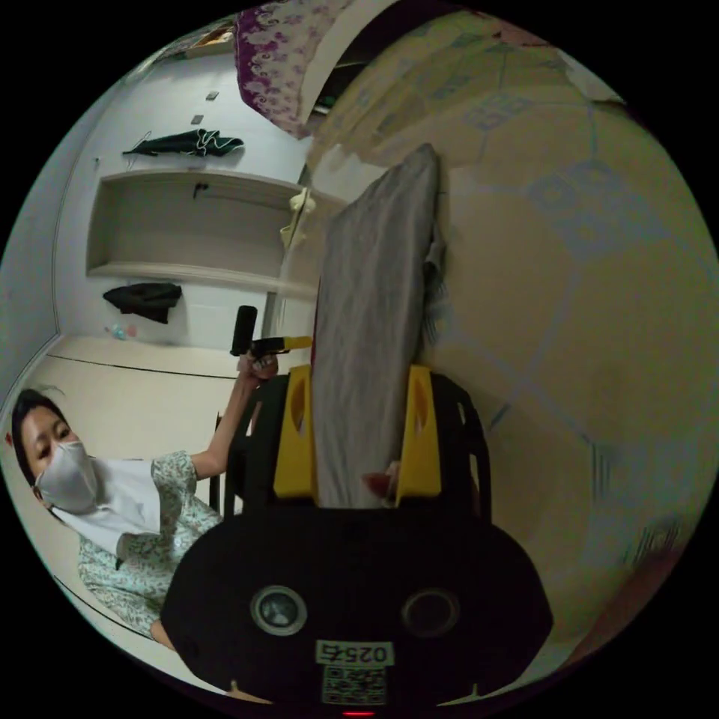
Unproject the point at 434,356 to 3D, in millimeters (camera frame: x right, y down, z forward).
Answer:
(55, -7, 152)

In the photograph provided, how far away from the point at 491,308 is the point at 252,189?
2.266m

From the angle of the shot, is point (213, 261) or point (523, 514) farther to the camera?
point (213, 261)

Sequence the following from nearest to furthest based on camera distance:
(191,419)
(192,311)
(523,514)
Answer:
1. (523,514)
2. (191,419)
3. (192,311)

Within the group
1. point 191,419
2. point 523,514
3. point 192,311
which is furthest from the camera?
point 192,311

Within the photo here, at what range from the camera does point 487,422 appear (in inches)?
4.32

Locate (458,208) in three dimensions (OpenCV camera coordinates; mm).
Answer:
(77, -124, 130)

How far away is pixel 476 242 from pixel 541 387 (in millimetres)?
104

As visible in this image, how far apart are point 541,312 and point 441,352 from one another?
0.074 metres

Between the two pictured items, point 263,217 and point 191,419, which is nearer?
point 191,419

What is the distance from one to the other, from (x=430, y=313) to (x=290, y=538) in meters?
0.161

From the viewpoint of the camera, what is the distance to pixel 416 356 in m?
0.168

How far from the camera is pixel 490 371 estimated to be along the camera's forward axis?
0.113 meters

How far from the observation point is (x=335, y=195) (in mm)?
442

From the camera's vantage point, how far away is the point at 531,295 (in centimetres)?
9.1

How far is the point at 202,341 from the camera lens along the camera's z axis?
1.803m

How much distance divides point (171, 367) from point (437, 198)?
2192mm

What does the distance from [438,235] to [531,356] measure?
12.0cm

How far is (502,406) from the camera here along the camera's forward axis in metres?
0.104

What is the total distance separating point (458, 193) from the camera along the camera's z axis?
0.128m

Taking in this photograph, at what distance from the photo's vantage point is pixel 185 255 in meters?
1.511

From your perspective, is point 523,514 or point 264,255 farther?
point 264,255

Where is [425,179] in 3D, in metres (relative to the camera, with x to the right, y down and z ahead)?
(0.061, -0.178, 0.152)
